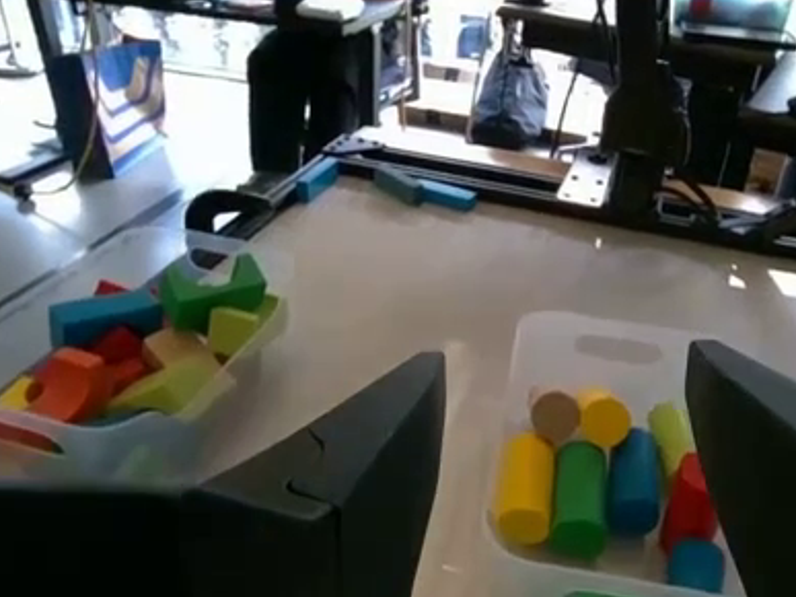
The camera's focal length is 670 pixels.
What sign is the blue block at (85, 318)'s horizontal offset from centre if rightward counts as positive, positive or negative? Return JSON.
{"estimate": "negative"}
If the yellow cylinder at (523, 499) is tapped gently on its right side as the camera sees it, so it shifts a bit, are the blue block at (85, 318) and the yellow cylinder at (523, 499) closer together or further apart afterwards? Return JSON.
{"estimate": "closer together"}
Which direction, right or left as seen in the image, should the yellow cylinder at (523, 499) be nudged to get it farther from the green block at (190, 297)? Return JSON.
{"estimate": "right"}
Sweeping across the image from its left edge, which of the green block at (190, 297) or the red cylinder at (688, 519) would the gripper draw level with first? Return JSON.
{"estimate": "the green block"}
